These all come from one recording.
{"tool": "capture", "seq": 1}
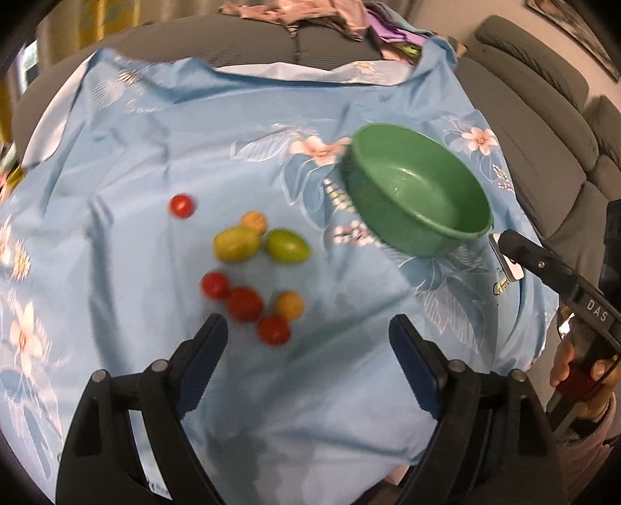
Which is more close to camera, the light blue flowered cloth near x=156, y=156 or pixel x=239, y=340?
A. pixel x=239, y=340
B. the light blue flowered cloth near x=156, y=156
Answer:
A.
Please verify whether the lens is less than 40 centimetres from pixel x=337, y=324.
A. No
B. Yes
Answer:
B.
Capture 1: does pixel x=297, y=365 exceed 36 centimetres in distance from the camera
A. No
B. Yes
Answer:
A.
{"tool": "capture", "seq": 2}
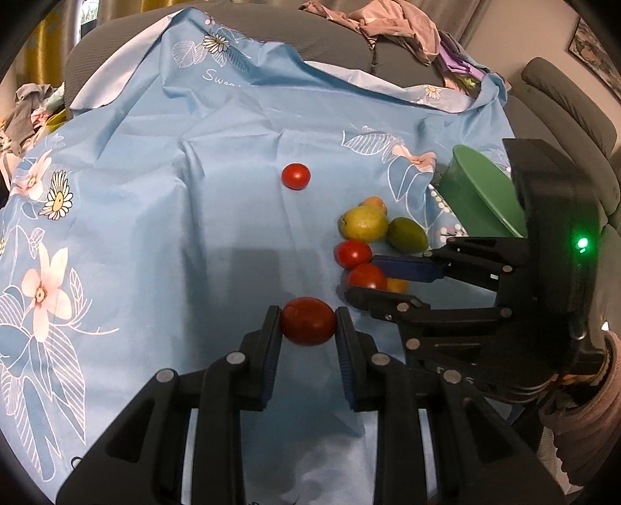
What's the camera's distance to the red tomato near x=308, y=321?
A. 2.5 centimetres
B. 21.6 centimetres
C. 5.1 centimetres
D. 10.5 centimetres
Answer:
D.
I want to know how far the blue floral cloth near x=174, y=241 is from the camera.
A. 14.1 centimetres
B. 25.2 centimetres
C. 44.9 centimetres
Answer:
A.
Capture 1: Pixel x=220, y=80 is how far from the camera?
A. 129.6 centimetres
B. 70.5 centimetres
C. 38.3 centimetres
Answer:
C.
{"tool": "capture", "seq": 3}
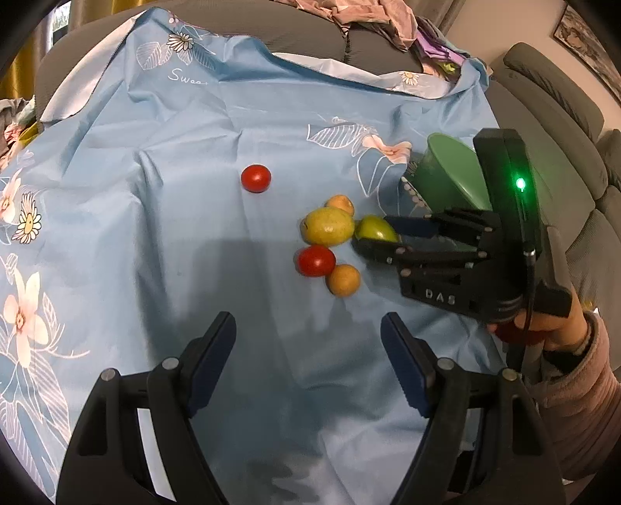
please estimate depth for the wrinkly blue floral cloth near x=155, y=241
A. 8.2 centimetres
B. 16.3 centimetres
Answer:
B.
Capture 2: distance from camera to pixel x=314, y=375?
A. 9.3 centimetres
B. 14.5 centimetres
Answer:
B.
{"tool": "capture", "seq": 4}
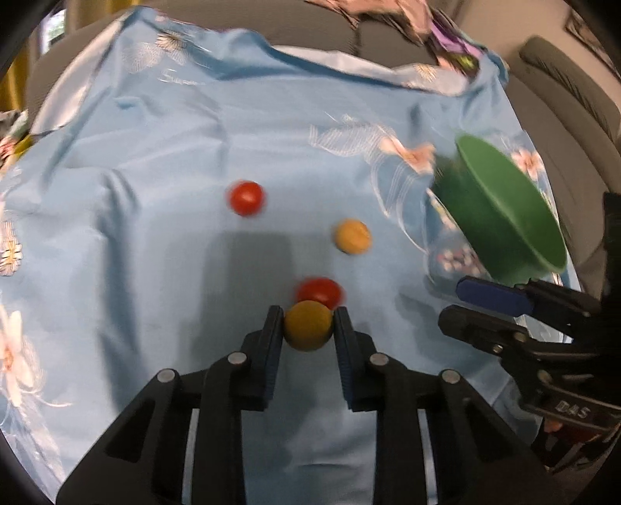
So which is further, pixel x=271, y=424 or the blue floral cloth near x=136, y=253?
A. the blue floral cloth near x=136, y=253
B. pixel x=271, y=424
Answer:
A.
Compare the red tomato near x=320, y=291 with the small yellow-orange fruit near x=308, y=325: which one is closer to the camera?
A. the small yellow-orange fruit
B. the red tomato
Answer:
A.
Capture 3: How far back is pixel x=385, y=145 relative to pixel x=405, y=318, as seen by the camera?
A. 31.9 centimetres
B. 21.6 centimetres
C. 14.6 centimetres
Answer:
C.
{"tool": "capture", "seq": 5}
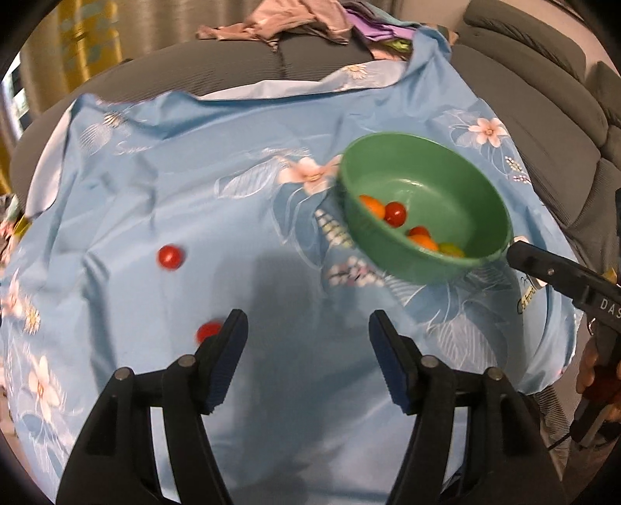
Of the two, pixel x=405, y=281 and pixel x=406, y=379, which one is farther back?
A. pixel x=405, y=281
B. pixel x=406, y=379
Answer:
A.
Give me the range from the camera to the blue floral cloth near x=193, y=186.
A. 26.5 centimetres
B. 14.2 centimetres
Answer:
A.
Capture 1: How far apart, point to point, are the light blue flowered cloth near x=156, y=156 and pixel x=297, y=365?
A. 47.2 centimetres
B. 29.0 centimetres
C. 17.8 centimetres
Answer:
B.
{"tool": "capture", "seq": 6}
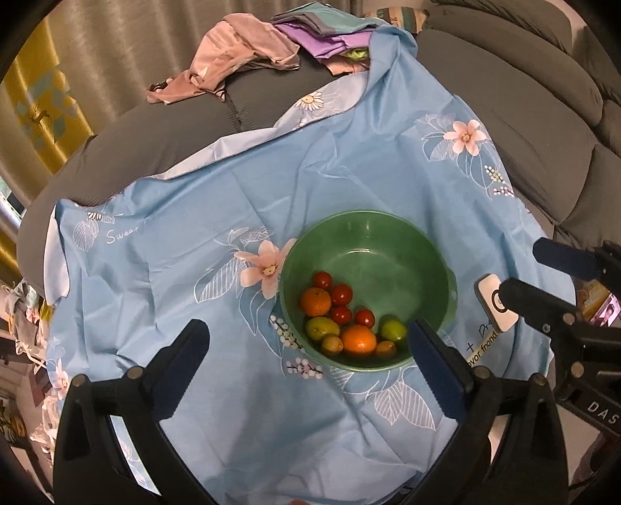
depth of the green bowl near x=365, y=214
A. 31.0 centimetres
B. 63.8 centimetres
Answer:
A.
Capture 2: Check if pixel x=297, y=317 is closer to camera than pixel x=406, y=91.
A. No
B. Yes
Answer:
B.
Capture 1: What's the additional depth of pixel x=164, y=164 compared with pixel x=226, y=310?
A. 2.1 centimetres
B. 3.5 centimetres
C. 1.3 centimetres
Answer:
B.
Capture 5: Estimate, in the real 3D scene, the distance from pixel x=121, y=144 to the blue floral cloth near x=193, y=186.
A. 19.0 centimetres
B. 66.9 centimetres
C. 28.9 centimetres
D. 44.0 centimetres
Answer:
C.
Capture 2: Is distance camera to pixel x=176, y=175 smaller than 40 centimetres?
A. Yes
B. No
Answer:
A.
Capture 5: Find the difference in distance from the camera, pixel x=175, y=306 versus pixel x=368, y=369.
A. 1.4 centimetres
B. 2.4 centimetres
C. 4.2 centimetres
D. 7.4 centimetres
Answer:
C.
